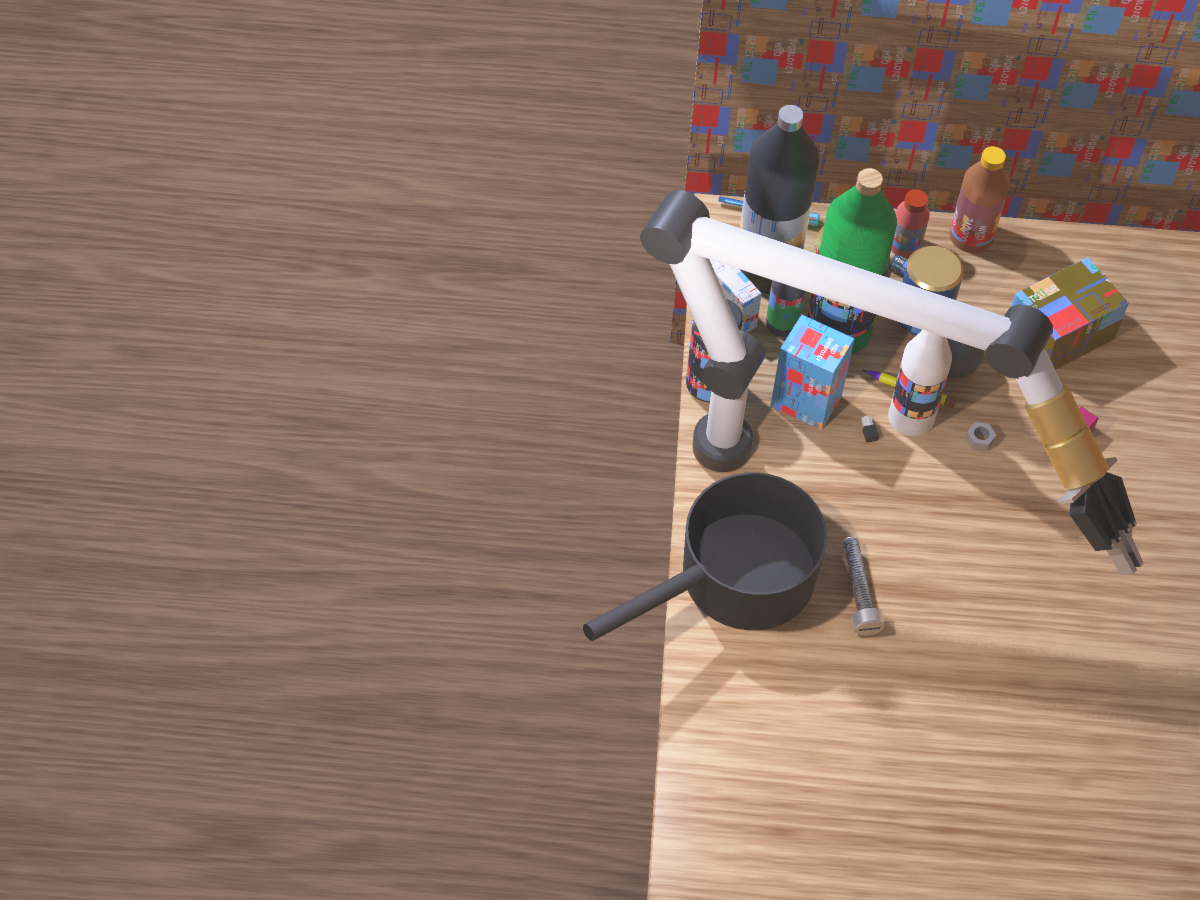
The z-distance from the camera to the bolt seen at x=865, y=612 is 259 cm.
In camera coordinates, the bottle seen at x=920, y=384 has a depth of 267 cm.
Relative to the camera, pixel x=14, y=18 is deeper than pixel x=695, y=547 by 132 cm.
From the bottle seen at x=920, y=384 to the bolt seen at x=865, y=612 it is 30 cm.
